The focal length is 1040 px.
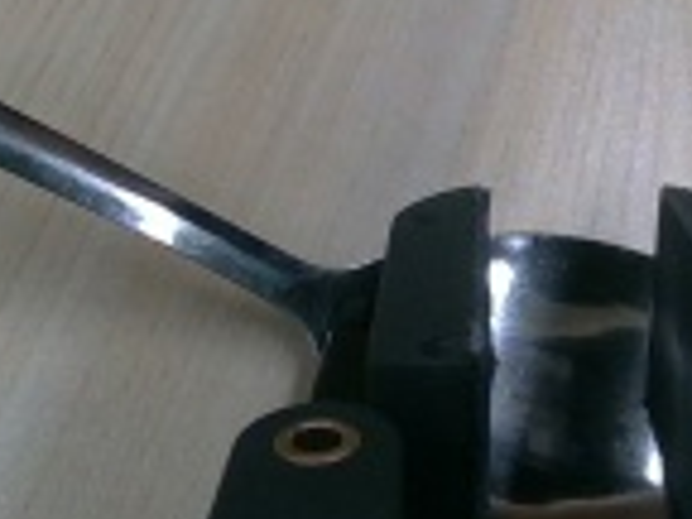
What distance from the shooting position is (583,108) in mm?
123

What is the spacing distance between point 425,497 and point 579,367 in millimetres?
24

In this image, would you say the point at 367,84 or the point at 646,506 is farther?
the point at 367,84

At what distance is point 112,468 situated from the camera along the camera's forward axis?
10.9 cm

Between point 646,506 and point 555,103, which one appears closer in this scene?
point 646,506

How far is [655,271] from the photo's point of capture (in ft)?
0.300

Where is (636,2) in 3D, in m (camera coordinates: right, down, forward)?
(0.038, -0.033, 0.129)

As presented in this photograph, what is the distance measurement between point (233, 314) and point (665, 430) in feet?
0.160

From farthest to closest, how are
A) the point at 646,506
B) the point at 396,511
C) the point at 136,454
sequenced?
the point at 136,454, the point at 646,506, the point at 396,511

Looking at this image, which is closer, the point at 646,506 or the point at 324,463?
the point at 324,463

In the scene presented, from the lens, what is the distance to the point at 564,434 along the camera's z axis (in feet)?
0.288

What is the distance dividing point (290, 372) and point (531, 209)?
0.108 feet

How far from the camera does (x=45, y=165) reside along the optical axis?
0.344ft

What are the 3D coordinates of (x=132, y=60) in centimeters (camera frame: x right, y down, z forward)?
(-2.5, -2.4, 12.6)

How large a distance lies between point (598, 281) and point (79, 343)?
0.055 metres

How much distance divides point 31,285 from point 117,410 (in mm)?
17

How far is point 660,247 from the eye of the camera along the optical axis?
90 mm

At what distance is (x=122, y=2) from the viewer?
0.129 metres

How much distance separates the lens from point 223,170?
0.396 feet

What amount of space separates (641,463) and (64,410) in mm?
58

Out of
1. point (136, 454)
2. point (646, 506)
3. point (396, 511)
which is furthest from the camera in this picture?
point (136, 454)

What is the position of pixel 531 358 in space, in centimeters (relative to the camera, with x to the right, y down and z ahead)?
(1.6, 0.9, 9.0)

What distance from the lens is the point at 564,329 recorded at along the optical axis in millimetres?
91
